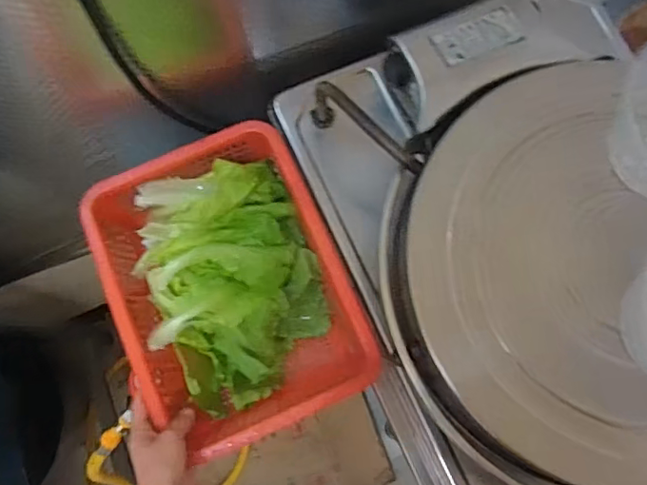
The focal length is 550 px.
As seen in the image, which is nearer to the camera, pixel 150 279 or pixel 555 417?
pixel 555 417

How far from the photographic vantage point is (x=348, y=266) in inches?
24.55

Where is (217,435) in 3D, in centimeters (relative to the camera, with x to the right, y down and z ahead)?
(-12.5, 22.7, 64.3)

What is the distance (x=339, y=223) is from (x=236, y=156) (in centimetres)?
15.6

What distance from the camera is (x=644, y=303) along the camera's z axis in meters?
0.491

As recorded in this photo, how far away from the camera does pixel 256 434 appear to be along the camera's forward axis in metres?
0.592

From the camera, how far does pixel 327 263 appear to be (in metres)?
0.632

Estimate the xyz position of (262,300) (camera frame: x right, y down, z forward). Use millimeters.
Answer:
(-72, 67, 639)

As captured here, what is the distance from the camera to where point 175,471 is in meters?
0.545

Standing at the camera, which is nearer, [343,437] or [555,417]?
[555,417]

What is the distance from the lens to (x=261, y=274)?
2.133ft

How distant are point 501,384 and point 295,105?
39.0 cm

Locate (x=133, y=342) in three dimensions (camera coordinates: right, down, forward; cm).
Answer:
(-21.0, 11.1, 60.5)

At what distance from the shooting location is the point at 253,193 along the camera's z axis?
0.665 m

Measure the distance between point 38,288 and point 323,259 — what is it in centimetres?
68.5

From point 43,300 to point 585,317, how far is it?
96.1 centimetres

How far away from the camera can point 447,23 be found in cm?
60.4

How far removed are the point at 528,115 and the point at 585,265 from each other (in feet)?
0.496

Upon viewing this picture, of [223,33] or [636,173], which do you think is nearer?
[636,173]

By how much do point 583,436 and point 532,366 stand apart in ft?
0.242

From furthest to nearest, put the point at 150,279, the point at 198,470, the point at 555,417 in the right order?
the point at 198,470 → the point at 150,279 → the point at 555,417

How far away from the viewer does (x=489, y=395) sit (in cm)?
48.2

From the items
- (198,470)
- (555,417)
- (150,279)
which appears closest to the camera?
(555,417)
